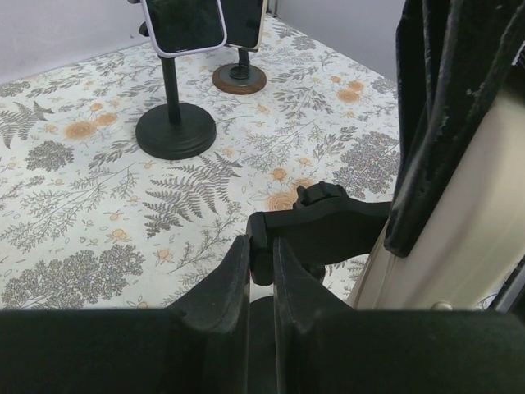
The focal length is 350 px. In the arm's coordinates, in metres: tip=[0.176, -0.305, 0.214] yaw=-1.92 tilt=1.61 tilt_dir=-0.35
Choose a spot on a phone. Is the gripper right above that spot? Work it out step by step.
Phone: at (186, 25)
Where the gripper would land: (263, 245)
Gap right in the picture: about -0.077 m
Gap up in the picture: about 0.269 m
Picture right, in the arm's axes = (cos(yaw), sin(yaw)) = (cos(-1.92), sin(-1.92)) = (-0.342, -0.940)
Picture up, in the arm's axes = (-sin(yaw), cos(yaw)) = (0.940, -0.342)
Move = gap right * picture right + gap up * picture up = -0.077 * (-0.342, -0.940) + 0.269 * (0.940, -0.342) = (0.279, -0.020) m
Target = tip + move = (0.176, -0.305) + (0.279, -0.020) = (0.455, -0.325) m
Distance to move = sqrt(0.279^2 + (-0.020)^2) = 0.280 m
Lined up (within 0.02 m)? 0.280 >= 0.02, so no
